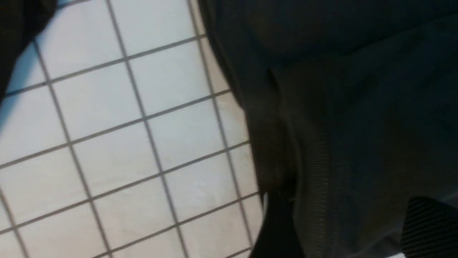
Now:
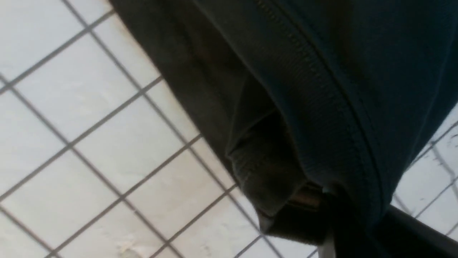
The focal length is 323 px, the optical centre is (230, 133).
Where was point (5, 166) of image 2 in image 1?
[126, 230]
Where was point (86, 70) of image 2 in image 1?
[204, 179]
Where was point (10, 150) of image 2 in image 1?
[135, 220]
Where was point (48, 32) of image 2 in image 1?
[190, 149]
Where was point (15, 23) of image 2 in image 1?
[173, 138]
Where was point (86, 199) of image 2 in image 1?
out of view
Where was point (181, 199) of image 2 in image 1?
out of view
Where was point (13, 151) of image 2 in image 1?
[136, 221]
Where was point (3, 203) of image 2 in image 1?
[113, 256]
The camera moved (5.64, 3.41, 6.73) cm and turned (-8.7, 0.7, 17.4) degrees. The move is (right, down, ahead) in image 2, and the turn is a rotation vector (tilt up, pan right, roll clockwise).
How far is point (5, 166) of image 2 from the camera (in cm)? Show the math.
Same point in image 1: (126, 230)
Lens distortion: small
With the camera's turn undone = (126, 230) rotated by (8.7, -0.7, -17.4) degrees = (151, 205)
Disparity in x = 151 - 5 = 146 px
Pixels from centre = 151 - 230 = -79 px
Depth = (focal length * move right - pixels from centre * move ahead) / disparity = (323 * 5.64 - (-79) * 6.73) / 146 = (1821.72 - (-531.67)) / 146 = 2353.39 / 146 = 16.1 cm
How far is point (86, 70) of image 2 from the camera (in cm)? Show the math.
Same point in image 1: (204, 179)
Lens distortion: small
With the camera's turn undone = (204, 179) rotated by (8.7, -0.7, -17.4) degrees = (208, 137)
Disparity in x = 208 - 86 = 122 px
Pixels from centre = 208 - 230 = -22 px
Depth = (focal length * move right - pixels from centre * move ahead) / disparity = (323 * 5.64 - (-22) * 6.73) / 122 = (1821.72 - (-148.06)) / 122 = 1969.78 / 122 = 16.1 cm
